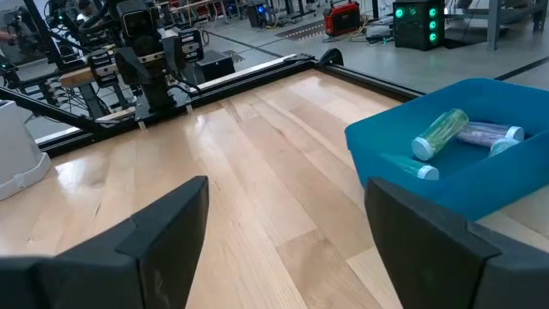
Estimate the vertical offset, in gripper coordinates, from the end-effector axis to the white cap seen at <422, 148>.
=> down: 8.3 centimetres
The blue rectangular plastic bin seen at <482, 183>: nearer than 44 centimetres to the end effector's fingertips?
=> yes
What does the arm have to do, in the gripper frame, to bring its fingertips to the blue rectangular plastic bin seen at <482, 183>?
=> right: 16.8 centimetres, down: 6.9 centimetres and forward: 13.3 centimetres
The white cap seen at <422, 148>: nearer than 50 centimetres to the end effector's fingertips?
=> yes
